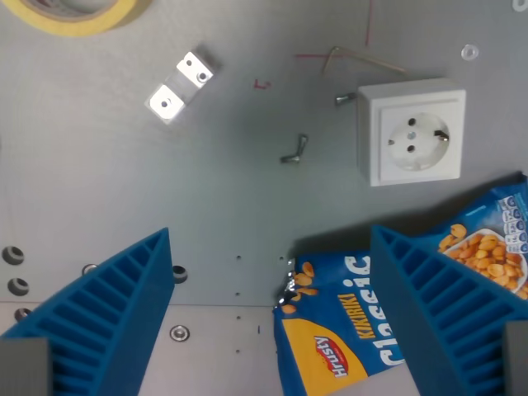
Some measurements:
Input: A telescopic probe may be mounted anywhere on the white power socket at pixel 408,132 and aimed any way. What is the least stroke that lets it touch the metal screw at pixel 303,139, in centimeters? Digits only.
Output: 3.8
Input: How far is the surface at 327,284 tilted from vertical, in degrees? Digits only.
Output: 79
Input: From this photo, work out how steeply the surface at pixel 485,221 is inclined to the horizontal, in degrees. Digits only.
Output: 9
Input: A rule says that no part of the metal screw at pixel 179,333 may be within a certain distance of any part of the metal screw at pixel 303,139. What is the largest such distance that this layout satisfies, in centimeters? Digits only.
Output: 17.7
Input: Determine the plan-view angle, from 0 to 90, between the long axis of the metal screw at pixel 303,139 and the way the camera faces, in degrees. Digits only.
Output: 35
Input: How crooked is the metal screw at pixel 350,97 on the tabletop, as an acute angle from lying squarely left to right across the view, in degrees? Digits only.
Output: 16
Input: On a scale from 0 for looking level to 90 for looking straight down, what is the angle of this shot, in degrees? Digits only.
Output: 68
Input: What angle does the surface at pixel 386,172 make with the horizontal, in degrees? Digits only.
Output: 1
